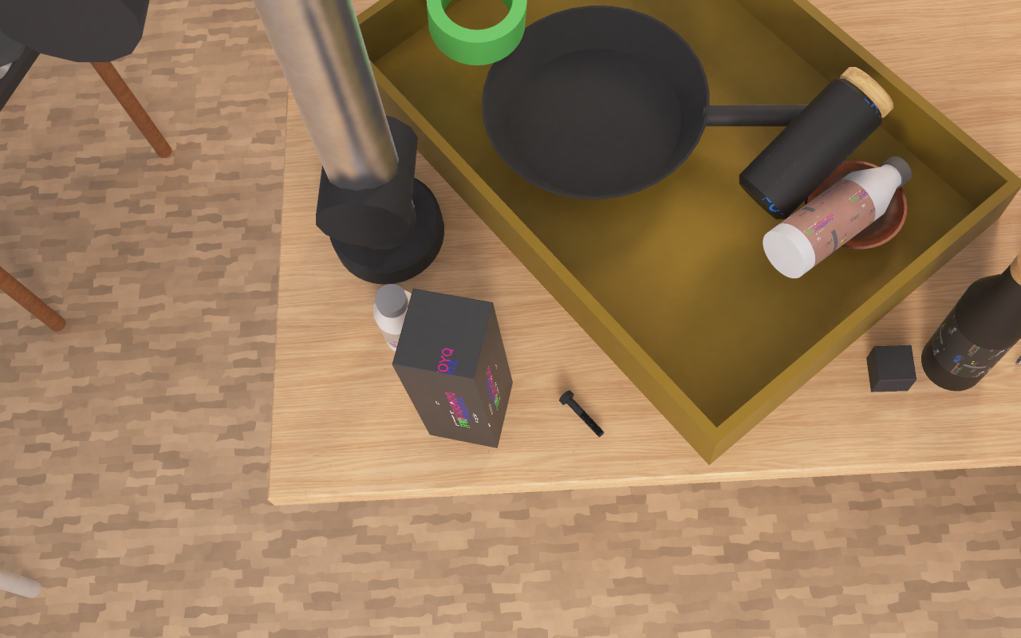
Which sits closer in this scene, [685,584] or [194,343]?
[685,584]

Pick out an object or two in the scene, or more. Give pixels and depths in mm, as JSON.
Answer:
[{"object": "box", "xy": [455, 367], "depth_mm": 900}, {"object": "jar", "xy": [816, 143], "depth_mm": 1057}]

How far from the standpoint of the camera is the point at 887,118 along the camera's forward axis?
116.3cm

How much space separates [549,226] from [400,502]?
78.7 centimetres

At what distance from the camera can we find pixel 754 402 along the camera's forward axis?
3.301 feet

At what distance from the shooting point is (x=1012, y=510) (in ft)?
5.668

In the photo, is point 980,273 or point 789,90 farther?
point 789,90

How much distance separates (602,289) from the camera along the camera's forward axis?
1.138 m

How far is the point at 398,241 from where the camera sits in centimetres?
108.5

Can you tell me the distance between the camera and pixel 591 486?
3.563ft

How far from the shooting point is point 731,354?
3.610 ft

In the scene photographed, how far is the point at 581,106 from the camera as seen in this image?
121.7cm

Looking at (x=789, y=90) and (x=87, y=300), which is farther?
(x=87, y=300)

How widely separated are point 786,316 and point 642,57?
0.337m

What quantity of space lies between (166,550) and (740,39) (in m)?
1.216

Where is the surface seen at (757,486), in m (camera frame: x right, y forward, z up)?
(0.394, 1.774, -0.267)

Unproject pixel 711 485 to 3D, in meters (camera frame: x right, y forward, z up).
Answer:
(0.322, 1.781, -0.267)

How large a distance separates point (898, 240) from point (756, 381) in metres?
0.214
